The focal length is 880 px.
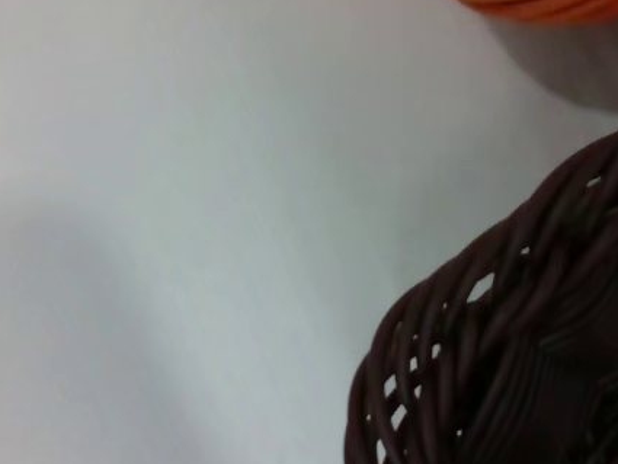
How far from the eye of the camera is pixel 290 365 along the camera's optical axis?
24.1cm

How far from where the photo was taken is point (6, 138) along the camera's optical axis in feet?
0.859

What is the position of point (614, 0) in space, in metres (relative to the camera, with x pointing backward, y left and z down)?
(-0.153, -0.053, -0.040)

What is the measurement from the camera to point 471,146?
0.243 metres

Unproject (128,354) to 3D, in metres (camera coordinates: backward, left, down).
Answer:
(-0.248, 0.050, 0.034)

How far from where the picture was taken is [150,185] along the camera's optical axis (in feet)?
0.832

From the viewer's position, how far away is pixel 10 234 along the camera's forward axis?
0.844 feet

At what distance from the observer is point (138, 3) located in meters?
0.262

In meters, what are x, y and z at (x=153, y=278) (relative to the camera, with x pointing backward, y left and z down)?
(-0.250, 0.044, 0.013)

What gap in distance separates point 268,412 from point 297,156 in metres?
0.071

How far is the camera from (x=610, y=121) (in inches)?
9.41

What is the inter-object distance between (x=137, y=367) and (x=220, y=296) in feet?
0.099

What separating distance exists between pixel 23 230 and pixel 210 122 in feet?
0.203

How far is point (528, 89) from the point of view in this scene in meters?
0.243

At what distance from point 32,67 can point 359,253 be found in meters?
0.112

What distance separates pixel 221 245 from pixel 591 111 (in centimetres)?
10.9

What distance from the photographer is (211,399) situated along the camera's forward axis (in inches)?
9.55
